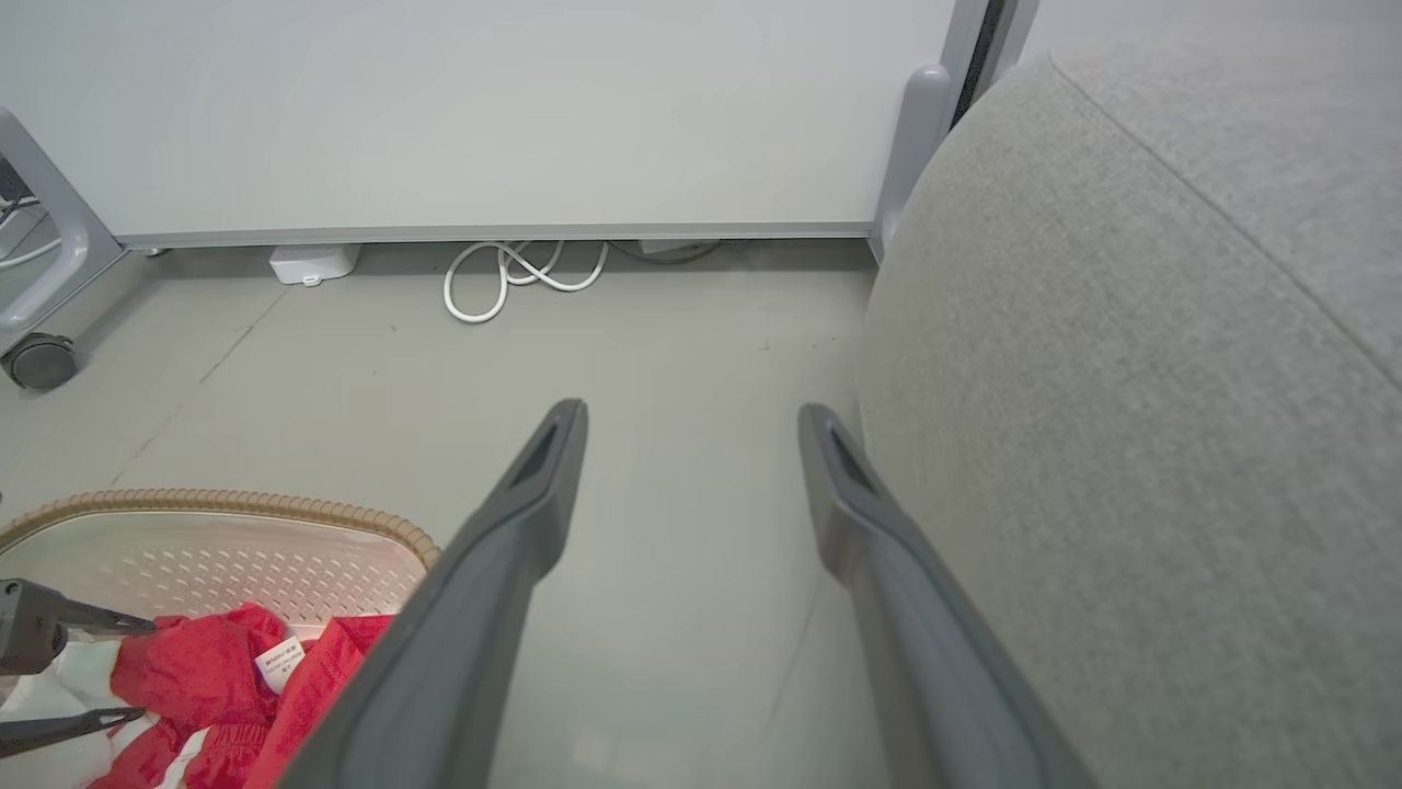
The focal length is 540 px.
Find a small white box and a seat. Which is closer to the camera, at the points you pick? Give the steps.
Small white box: at (312, 263), depth: about 66.8 cm
Seat: at (1095, 385), depth: about 14.7 cm
Depths: 14.7 < 66.8
Answer: seat
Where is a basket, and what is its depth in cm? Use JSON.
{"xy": [220, 515], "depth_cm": 28.9}
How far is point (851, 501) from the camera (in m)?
0.08
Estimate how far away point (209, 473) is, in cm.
48.6
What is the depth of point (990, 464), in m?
0.19
